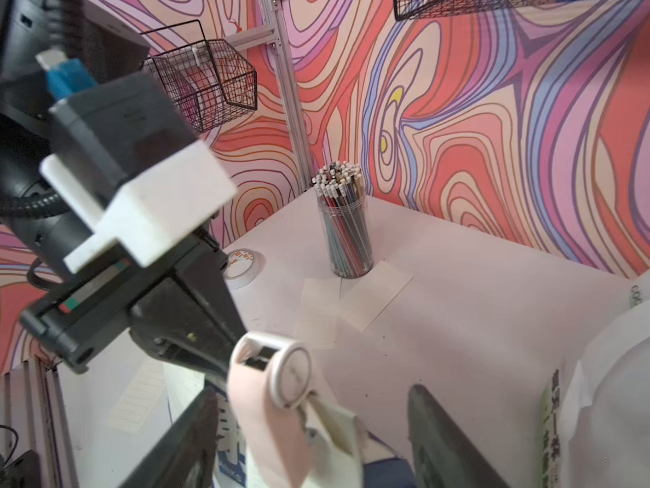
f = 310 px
What side-to-side motion aligns the claw with the pen cup? (in inches)
right by 2.2 inches

What side-to-side motion aligns the claw with the pencil jar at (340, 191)? (in inches)
right by 1.4 inches

How far ahead along the tool axis is the pen cup from the TCP? (in inches)
16.0 inches

How far away from the viewer does the pencil jar sit? (in inches)
18.8 inches

